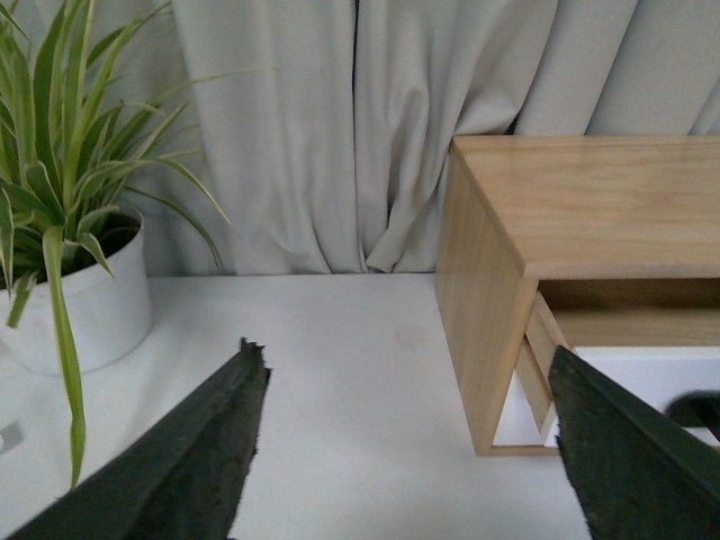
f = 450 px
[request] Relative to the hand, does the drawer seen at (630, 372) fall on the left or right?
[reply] right
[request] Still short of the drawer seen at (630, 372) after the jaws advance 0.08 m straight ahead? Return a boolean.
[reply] true
